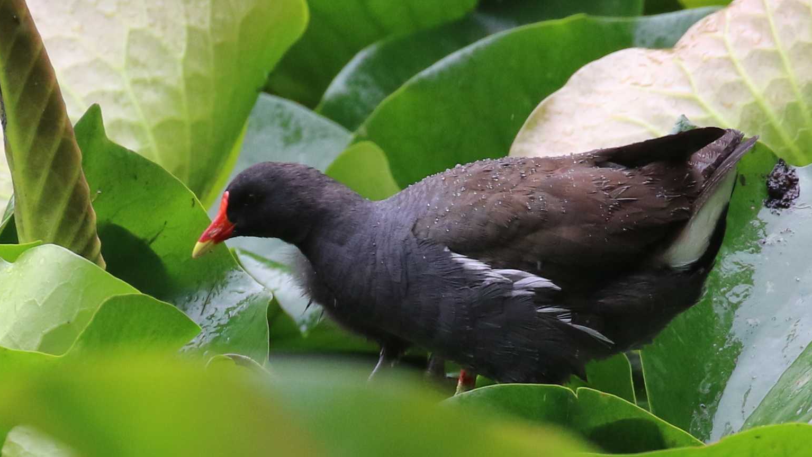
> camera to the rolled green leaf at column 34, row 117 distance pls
Roughly 80.7 centimetres.
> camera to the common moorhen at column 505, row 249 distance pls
Roughly 97.5 centimetres.
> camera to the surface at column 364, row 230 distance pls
Roughly 104.6 centimetres.
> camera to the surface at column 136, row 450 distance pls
Roughly 54.0 centimetres.
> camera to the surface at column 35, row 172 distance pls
Roughly 81.4 centimetres.
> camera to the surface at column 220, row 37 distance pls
Roughly 98.6 centimetres.
